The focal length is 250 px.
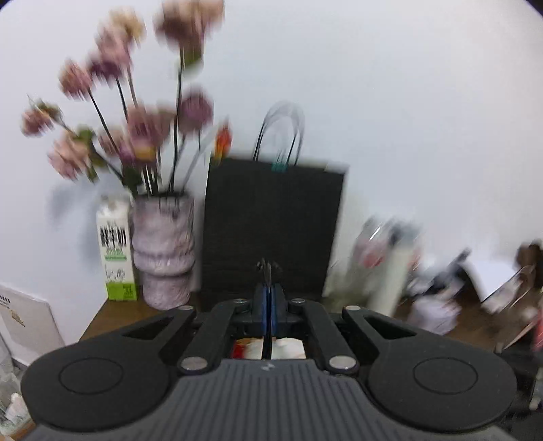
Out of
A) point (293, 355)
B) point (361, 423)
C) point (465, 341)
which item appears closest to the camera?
point (361, 423)

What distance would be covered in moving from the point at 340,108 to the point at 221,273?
1.416 feet

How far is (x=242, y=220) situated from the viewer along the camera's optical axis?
17.81 inches

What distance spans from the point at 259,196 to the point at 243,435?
420mm

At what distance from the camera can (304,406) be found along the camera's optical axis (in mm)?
44

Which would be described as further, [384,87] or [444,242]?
[444,242]

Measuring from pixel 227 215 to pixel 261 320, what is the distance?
363 mm

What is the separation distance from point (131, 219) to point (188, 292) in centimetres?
20.0

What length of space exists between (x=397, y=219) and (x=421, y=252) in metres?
0.136

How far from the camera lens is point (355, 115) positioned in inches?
20.04

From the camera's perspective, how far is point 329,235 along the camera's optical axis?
0.467m

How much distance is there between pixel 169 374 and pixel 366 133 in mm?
588

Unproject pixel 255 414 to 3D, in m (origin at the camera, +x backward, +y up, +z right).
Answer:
(-0.042, -0.039, -0.003)

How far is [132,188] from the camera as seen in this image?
0.402m

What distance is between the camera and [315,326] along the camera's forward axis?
0.079 m

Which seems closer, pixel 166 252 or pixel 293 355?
pixel 293 355

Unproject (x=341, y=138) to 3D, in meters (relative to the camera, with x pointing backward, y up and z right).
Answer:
(-0.523, 0.197, 0.160)

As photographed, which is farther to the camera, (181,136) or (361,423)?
(181,136)

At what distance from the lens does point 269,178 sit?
1.446 ft

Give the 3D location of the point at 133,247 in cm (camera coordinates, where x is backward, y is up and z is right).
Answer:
(-44.6, -4.0, -26.7)

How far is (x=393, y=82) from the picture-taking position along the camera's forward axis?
1.599ft

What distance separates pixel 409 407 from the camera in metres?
0.038

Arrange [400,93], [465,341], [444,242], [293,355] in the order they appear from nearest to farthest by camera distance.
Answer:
[293,355] → [465,341] → [400,93] → [444,242]
